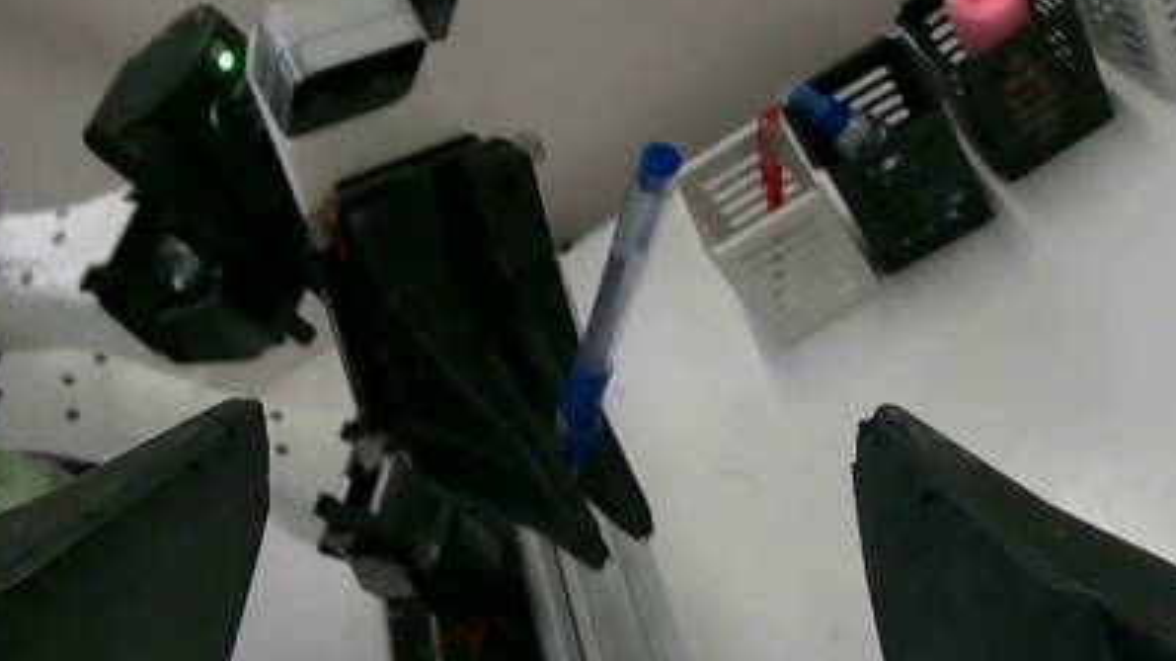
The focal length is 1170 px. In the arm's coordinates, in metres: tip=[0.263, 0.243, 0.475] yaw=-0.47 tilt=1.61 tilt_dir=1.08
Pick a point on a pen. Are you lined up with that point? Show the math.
Pen: at (582, 404)
Where the gripper would land if it went straight down: below the image
Gap right in the image ≈ -0.065 m
Gap up in the image ≈ 0.101 m
Image right, in the arm's axes = (cos(yaw), sin(yaw)) = (cos(-0.47), sin(-0.47)) = (0.892, -0.453)
Image up, in the arm's axes = (-sin(yaw), cos(yaw)) = (0.453, 0.892)
Move = gap right * image right + gap up * image up = -0.065 * (0.892, -0.453) + 0.101 * (0.453, 0.892) = (-0.012, 0.120) m
Goal = tip + move = (0.263, 0.243) + (-0.012, 0.120) = (0.251, 0.363) m
Length of the move = sqrt((-0.012)^2 + 0.120^2) = 0.121 m
Lined up (within 0.02 m)? 0.121 >= 0.02, so no
